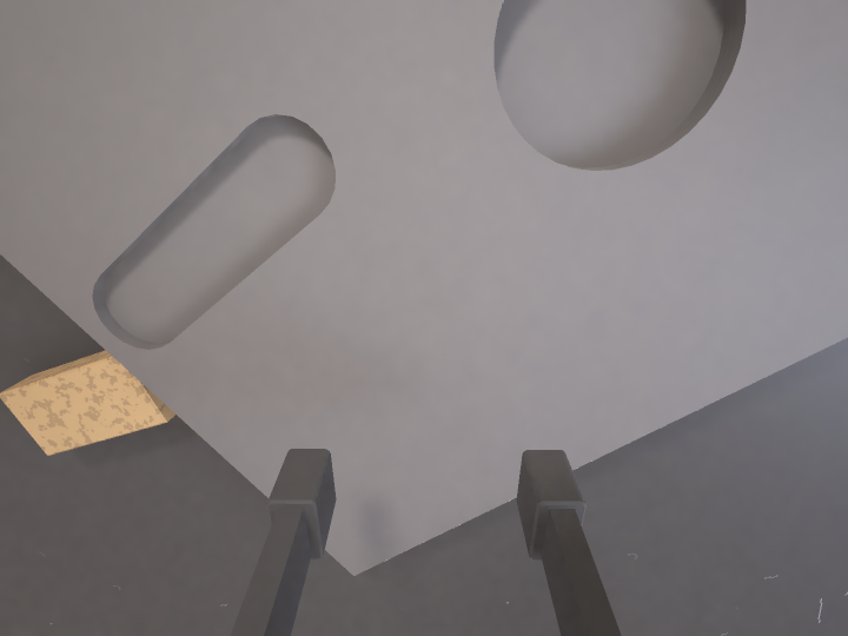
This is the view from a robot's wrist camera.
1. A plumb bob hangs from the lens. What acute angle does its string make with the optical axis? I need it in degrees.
approximately 24°
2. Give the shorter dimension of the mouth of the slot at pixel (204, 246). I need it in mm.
approximately 27 millimetres
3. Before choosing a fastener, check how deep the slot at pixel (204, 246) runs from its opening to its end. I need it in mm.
approximately 5 millimetres
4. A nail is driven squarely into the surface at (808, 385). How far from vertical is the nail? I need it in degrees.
approximately 0°
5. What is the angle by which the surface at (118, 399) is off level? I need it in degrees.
approximately 0°
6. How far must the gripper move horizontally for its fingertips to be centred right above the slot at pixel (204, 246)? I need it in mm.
approximately 78 millimetres
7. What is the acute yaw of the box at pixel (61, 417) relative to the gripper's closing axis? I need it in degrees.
approximately 20°
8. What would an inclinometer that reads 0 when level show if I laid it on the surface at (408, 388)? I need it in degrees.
approximately 0°
